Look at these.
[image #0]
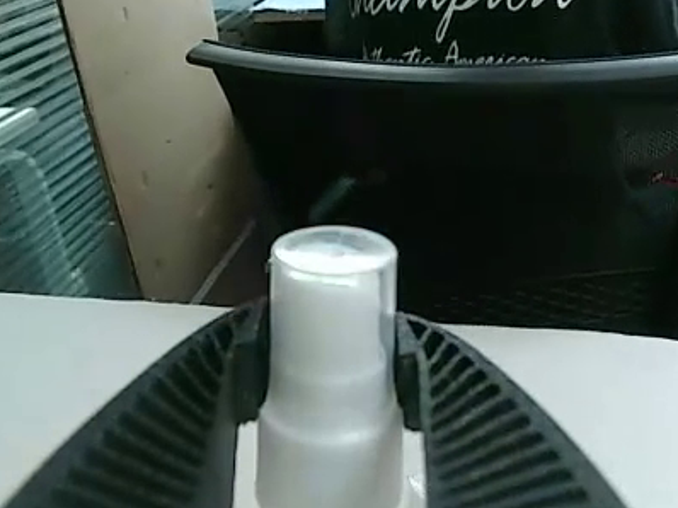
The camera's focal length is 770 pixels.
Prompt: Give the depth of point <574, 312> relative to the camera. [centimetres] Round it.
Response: Approx. 76 cm.

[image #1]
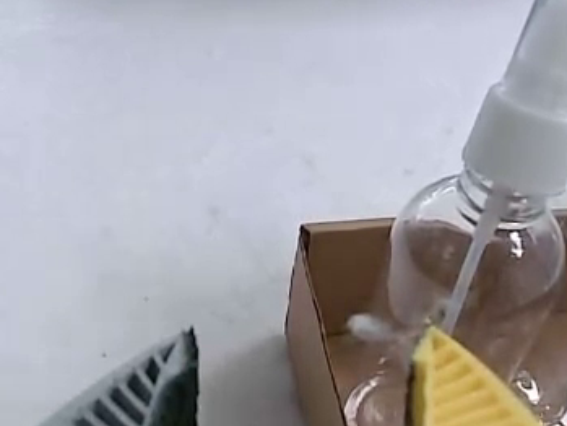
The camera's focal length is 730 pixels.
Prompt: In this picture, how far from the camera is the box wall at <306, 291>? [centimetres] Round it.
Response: Approx. 23 cm.

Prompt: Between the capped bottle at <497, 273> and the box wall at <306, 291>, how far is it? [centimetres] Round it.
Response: Approx. 7 cm.

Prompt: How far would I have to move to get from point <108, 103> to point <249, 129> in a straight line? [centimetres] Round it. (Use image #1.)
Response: Approx. 7 cm.

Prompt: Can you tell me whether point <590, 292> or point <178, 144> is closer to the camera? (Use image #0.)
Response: Point <590, 292>.

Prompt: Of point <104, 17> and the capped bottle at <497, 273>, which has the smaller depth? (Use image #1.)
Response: The capped bottle at <497, 273>.

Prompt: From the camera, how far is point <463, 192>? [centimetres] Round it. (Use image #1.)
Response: Approx. 17 cm.

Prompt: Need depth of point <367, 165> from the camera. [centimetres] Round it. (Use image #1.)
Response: Approx. 34 cm.

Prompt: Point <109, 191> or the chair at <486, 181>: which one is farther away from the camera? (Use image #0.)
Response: Point <109, 191>.

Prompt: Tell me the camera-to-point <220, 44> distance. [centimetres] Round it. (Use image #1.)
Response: Approx. 40 cm.

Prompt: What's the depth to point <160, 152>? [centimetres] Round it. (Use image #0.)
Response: Approx. 132 cm.

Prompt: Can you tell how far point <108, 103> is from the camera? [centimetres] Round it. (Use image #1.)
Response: Approx. 36 cm.

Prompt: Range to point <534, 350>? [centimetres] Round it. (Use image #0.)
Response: Approx. 55 cm.

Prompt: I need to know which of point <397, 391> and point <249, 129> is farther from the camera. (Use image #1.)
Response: Point <249, 129>.

